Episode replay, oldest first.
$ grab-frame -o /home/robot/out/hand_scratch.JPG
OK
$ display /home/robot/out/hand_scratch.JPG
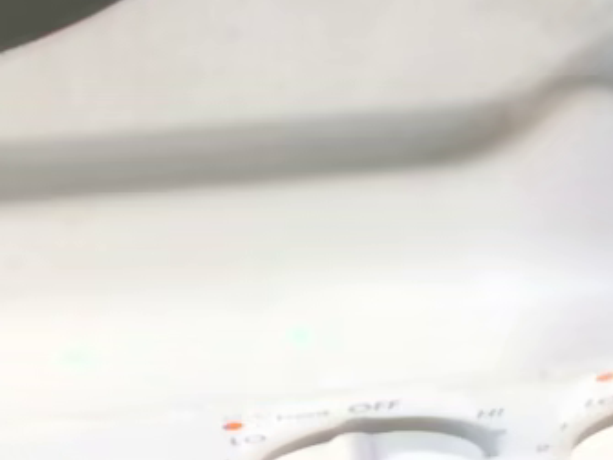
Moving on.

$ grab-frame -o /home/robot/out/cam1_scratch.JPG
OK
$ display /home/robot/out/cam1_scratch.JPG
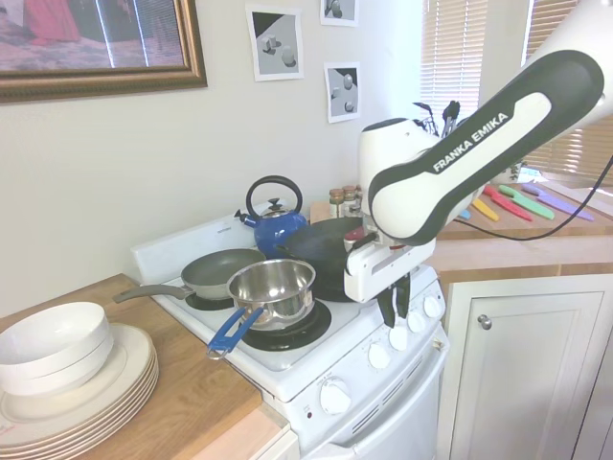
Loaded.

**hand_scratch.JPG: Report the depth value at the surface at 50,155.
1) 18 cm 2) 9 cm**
1

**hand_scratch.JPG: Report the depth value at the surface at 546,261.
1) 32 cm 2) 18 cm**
2

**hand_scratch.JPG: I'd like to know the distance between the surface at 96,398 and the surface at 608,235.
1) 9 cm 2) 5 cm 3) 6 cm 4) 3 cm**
1

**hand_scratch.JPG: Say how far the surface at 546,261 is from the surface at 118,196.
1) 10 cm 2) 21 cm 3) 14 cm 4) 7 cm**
4

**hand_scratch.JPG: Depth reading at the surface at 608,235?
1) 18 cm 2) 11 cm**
1

